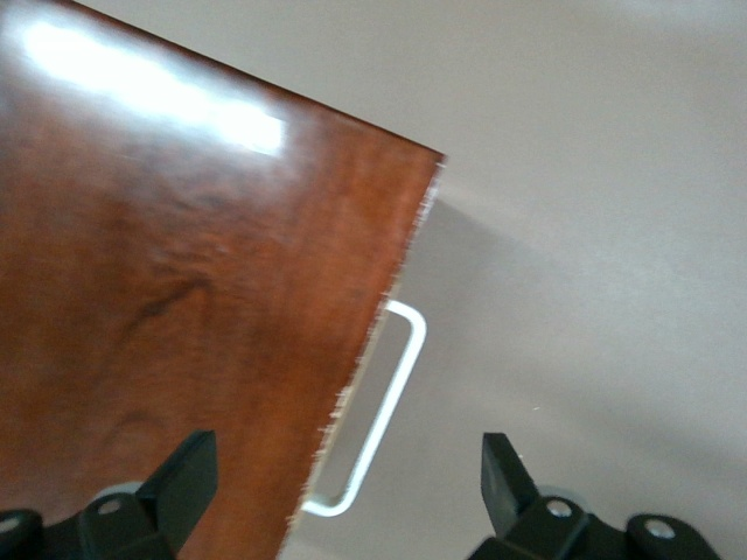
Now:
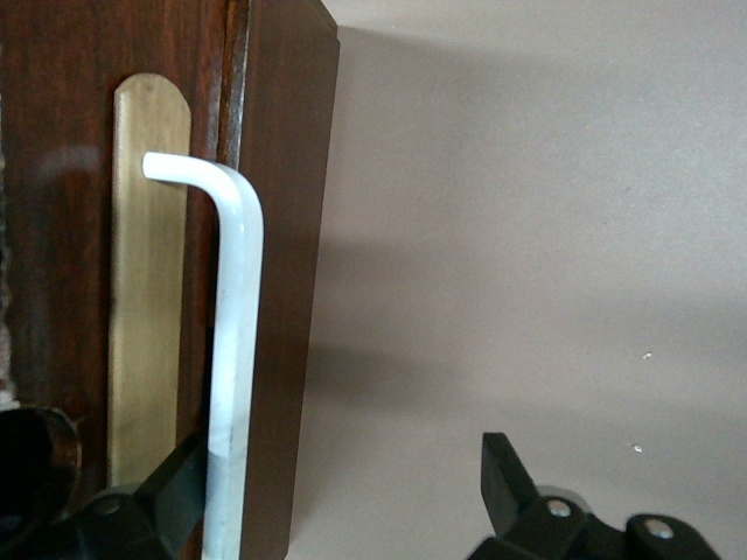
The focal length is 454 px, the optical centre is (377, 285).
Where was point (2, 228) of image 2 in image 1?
moved
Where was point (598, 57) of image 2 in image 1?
[549, 255]
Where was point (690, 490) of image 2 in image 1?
[539, 480]
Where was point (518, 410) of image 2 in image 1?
[465, 424]
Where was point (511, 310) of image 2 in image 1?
[475, 370]
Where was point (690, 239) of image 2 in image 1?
[568, 355]
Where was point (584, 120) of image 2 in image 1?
[535, 283]
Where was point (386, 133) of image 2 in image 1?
[434, 258]
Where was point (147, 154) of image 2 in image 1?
[392, 300]
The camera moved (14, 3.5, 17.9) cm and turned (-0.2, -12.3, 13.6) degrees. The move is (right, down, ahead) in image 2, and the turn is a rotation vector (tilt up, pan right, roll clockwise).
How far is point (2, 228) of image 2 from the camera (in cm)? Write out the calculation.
In image 1: it moved, so can't triangulate
Estimated depth ≈ 9.1 cm
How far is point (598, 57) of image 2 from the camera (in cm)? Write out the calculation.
In image 1: (549, 255)
Lens distortion: small
With the camera's turn undone = (549, 255) rotated by (0.2, 12.3, -13.6) degrees = (657, 193)
Shift in y = 193 - 57 = 136 px
Pixels from centre = 193 - 285 = -92 px
Depth = (focal length * move down - pixels from centre * move ahead) / shift = (454 * 3.5 - (-92) * 17.9) / 136 = (1589 - (-1646.8)) / 136 = 3235.8 / 136 = 23.8 cm
